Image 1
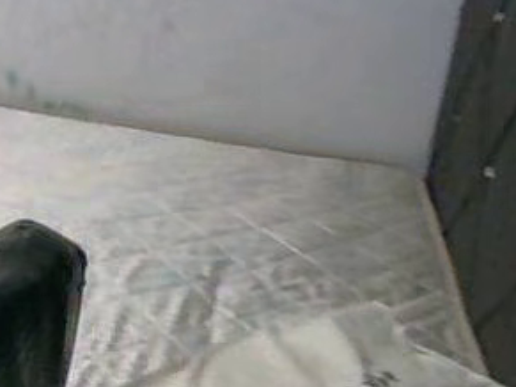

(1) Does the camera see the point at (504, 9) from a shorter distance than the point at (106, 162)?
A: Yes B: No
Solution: A
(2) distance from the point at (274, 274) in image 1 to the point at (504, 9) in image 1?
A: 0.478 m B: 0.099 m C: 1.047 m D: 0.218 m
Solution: A
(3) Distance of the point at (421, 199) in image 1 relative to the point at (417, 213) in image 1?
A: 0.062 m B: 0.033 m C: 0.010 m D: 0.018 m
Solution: A
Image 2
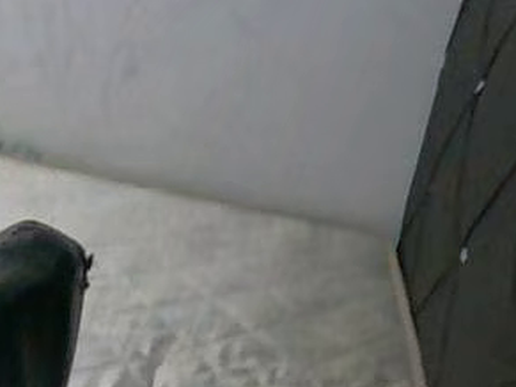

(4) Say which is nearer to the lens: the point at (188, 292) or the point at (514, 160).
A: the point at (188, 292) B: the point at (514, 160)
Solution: B
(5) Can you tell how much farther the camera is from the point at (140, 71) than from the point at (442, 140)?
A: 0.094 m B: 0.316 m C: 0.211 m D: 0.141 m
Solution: C
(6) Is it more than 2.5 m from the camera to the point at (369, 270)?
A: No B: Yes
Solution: A
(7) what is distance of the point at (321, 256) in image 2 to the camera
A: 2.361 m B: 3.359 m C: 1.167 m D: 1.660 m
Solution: C
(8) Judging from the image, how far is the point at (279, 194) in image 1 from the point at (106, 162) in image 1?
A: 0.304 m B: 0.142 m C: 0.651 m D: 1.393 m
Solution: A
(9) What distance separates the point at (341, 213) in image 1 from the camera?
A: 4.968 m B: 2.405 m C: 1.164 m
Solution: C
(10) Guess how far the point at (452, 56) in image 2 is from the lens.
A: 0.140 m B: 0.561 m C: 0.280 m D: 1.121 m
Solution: D
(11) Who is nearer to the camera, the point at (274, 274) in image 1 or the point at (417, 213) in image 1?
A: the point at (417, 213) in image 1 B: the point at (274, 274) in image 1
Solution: B
